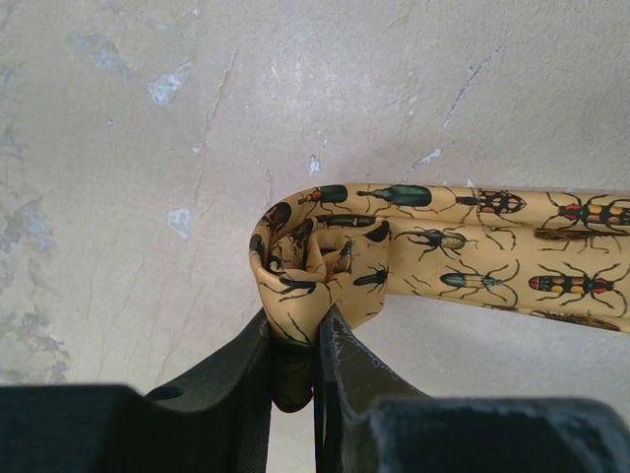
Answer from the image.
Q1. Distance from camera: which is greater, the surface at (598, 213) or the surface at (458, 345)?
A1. the surface at (458, 345)

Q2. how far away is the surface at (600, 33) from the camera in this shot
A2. 6.0 in

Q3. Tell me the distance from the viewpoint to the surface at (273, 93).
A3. 7.8 in

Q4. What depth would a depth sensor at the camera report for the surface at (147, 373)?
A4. 10.9 in

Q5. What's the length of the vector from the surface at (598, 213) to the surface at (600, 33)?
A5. 2.6 in

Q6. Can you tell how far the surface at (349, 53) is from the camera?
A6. 7.2 in

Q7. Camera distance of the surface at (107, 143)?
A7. 9.3 in

